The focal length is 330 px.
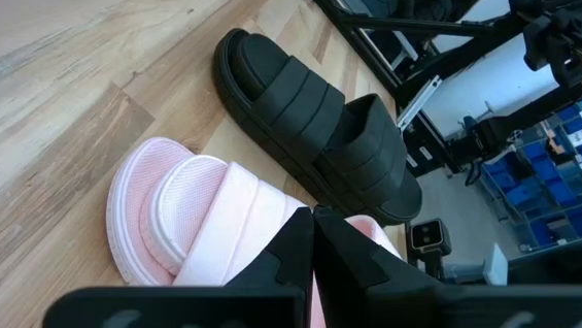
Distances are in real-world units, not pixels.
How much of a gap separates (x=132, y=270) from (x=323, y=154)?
0.202m

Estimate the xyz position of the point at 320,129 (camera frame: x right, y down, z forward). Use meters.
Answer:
(0.029, -0.034, 0.328)

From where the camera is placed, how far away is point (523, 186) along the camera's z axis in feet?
13.949

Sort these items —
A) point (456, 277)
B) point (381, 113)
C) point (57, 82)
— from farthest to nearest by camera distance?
point (456, 277)
point (381, 113)
point (57, 82)

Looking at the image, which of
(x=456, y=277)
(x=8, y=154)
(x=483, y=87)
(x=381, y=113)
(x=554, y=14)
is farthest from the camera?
(x=483, y=87)

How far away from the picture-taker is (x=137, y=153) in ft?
0.641

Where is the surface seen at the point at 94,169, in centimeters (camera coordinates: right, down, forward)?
(-12.2, 0.4, 20.2)

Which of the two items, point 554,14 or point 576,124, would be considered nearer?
point 554,14

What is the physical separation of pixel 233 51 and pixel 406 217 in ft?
0.852

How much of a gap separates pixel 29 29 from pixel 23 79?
0.139 ft

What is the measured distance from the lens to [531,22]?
2.134 ft

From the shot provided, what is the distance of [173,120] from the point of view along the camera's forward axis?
0.882 feet

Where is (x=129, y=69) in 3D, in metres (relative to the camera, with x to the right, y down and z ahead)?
(-0.128, -0.075, 0.258)

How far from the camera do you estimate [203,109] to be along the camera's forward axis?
301mm

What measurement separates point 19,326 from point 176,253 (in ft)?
0.243

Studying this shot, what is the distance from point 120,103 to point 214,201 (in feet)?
0.359

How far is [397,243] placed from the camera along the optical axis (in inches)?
18.56

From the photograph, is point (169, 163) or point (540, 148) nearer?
point (169, 163)

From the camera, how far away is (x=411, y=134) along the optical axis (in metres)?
0.860

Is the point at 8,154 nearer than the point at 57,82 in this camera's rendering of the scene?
Yes

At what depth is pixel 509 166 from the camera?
4.308 metres

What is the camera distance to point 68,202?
183mm

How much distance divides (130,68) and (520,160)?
497.7 centimetres
